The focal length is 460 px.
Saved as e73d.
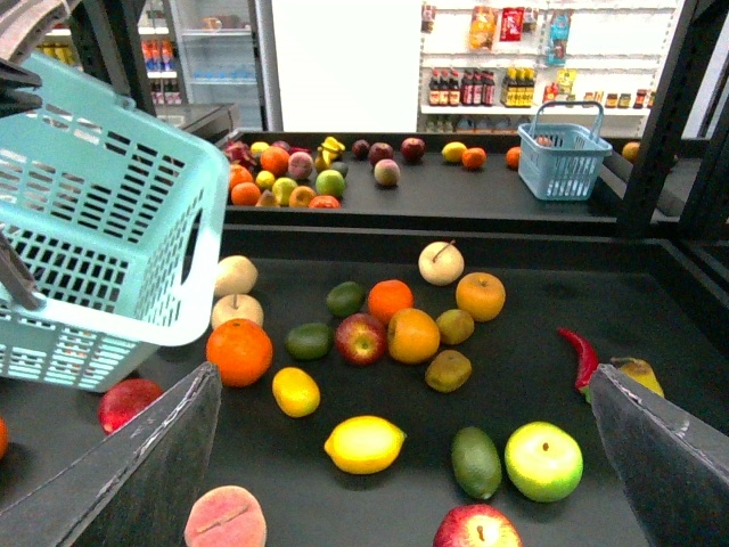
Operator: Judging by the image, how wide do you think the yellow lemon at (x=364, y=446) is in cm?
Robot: Around 8.0cm.
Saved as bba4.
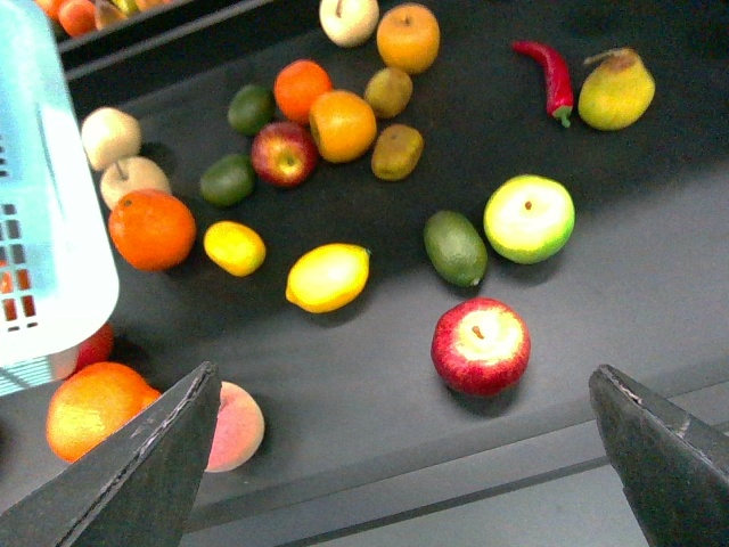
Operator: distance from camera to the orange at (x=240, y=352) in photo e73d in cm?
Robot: Around 64.6cm.
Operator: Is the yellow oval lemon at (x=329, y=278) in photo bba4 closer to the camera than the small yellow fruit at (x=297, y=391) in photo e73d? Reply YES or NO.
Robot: YES.
